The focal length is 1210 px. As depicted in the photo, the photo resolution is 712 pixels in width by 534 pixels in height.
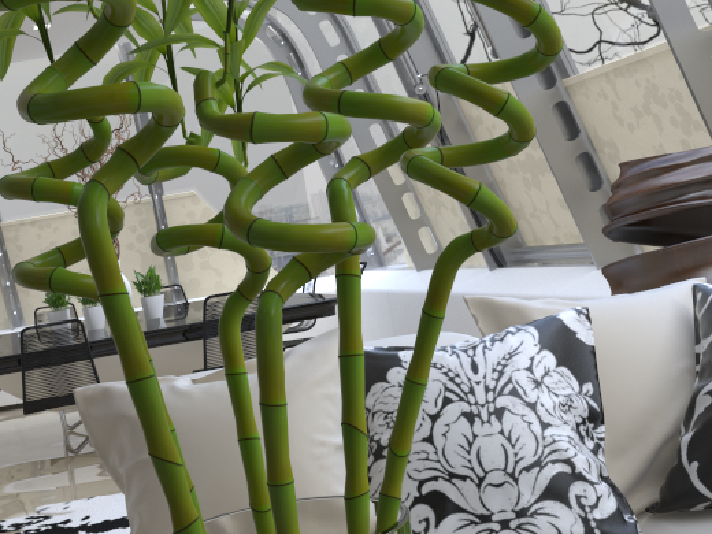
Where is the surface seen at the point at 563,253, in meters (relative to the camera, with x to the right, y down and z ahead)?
(1.21, -0.08, 7.25)

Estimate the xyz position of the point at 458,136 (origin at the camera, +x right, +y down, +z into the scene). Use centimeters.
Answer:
(65, -84, 789)

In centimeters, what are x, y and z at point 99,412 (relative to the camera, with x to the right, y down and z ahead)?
(-53, 30, 250)

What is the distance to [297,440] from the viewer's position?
2322 mm

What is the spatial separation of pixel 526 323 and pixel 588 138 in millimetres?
4047

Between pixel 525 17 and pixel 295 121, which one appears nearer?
pixel 295 121

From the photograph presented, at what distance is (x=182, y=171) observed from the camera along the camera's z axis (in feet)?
3.66

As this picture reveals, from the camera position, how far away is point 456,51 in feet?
25.2

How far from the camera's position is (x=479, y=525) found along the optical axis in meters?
2.32

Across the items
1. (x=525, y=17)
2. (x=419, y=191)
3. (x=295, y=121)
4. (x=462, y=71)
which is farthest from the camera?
(x=419, y=191)

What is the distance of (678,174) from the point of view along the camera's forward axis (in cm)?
404

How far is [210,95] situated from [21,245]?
425 inches

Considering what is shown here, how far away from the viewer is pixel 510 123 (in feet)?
2.75

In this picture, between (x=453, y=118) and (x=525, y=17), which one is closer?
(x=525, y=17)

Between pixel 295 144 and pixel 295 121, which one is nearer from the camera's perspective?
pixel 295 121

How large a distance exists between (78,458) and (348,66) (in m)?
6.90

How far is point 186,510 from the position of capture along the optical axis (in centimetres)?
88

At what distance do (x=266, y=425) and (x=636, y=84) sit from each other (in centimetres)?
526

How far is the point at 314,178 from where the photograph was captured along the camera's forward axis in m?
11.2

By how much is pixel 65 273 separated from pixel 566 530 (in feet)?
5.08

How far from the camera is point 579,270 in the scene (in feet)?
22.2

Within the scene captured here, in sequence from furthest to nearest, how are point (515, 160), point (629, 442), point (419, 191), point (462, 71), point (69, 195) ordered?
point (419, 191) → point (515, 160) → point (629, 442) → point (69, 195) → point (462, 71)

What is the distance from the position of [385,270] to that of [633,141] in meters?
4.67
